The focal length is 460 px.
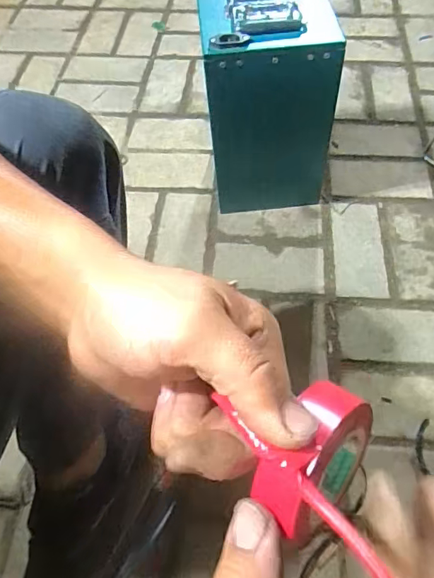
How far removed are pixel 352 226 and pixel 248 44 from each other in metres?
0.38

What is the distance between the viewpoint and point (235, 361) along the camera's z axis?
0.17 meters

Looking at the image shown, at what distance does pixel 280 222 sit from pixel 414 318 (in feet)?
0.86

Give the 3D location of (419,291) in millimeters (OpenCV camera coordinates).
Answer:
(319, 0, 723)

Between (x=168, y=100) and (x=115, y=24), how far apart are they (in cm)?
30.5

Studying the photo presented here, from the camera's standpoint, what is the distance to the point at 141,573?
1.967 ft

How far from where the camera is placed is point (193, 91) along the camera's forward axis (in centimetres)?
95.3

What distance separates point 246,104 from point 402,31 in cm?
67.4

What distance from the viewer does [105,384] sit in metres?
0.23

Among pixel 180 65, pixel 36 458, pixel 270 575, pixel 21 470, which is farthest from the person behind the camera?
pixel 180 65

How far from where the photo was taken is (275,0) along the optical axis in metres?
0.55

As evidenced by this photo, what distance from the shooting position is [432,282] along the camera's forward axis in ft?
2.38

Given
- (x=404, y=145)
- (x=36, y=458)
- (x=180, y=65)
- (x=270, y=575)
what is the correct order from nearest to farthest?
(x=270, y=575) → (x=36, y=458) → (x=404, y=145) → (x=180, y=65)

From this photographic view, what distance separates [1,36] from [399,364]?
116.6 centimetres

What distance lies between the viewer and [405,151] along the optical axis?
84.1cm

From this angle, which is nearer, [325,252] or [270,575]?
[270,575]

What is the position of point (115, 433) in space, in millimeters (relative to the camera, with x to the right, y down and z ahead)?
(-102, 142, 528)

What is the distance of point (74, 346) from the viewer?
0.732ft

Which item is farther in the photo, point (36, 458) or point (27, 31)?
point (27, 31)

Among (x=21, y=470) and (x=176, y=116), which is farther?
(x=176, y=116)

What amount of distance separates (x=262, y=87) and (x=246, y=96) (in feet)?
0.10

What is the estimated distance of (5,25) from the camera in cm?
112.1

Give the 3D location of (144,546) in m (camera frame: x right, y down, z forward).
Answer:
(-0.078, 0.280, 0.597)
